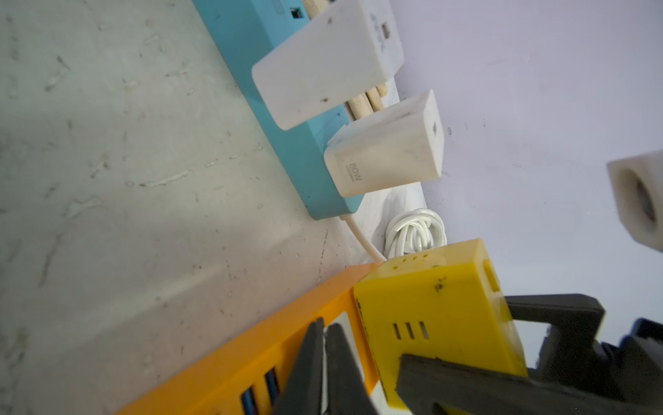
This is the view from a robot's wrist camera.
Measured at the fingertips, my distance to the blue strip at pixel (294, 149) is 9.5 cm.
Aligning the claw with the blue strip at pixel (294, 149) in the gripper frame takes 1.9 cm to the left and 5.2 cm up.
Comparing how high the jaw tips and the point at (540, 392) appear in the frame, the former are higher.
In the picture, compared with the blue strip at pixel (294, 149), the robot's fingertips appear lower.
